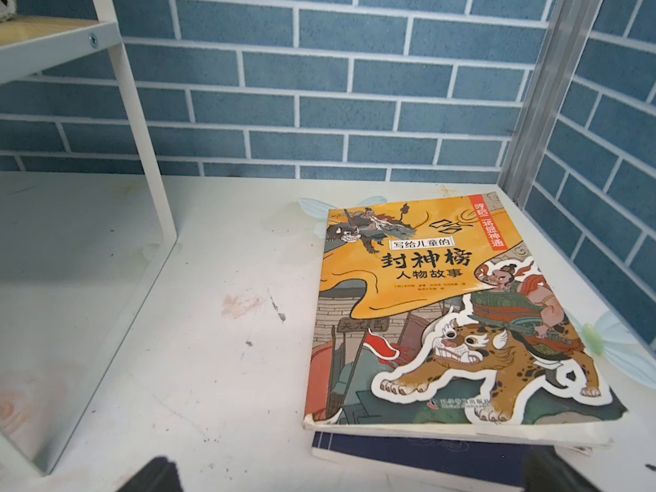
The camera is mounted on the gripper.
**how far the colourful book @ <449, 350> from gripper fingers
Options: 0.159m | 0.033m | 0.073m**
0.159m

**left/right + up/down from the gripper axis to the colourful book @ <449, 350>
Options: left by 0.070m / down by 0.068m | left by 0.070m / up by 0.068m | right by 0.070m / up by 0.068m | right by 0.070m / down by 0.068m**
right by 0.070m / down by 0.068m

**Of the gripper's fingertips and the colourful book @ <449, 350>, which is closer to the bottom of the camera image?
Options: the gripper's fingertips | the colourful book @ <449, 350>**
the gripper's fingertips

